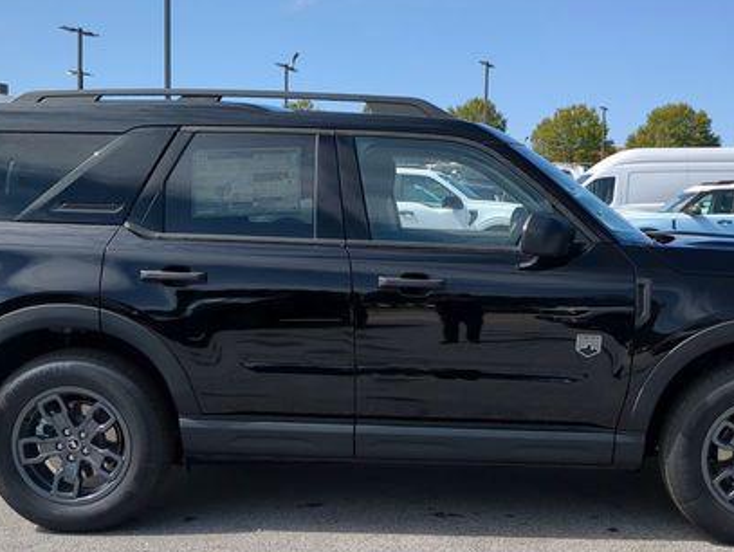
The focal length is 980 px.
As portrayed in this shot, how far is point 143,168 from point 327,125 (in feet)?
2.78

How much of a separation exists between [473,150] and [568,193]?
1.53 ft

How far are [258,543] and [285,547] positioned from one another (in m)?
0.13

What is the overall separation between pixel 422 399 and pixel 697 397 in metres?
1.17

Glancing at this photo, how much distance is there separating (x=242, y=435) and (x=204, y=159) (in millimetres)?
1246

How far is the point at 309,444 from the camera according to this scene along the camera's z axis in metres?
4.30

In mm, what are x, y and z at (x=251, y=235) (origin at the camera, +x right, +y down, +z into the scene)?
(-508, -178, 4391)

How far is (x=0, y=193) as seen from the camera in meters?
4.58

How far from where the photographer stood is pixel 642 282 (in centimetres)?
410

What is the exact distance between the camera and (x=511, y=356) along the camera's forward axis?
163 inches

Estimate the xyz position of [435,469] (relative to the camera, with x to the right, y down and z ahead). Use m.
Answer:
(0.38, 1.07, 5.38)

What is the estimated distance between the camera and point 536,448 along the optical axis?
13.6 ft

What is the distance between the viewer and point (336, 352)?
13.9 feet

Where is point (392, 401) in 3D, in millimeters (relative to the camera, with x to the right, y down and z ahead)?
(110, 542, 4225)

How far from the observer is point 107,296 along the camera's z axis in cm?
435

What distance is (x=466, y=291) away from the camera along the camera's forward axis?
13.6 ft

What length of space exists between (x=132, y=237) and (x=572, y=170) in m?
33.9

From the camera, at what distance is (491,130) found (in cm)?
451
